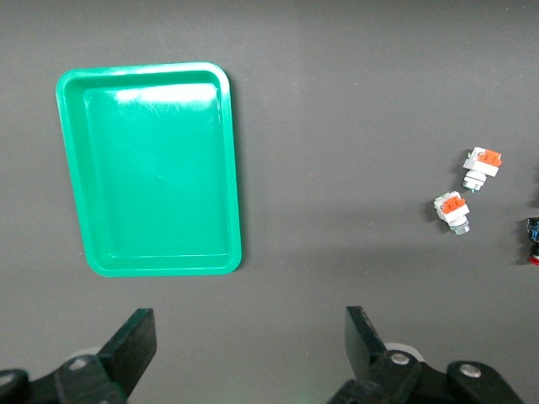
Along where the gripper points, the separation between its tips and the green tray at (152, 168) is 37.9 cm.
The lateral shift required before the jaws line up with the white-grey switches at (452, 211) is 28.9 cm right.
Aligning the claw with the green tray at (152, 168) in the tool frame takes 18.6 cm left and 9.0 cm up.
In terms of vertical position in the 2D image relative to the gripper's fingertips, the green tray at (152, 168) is further up.
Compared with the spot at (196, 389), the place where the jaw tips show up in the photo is higher.
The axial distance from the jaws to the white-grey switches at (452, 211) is 34.0 cm.
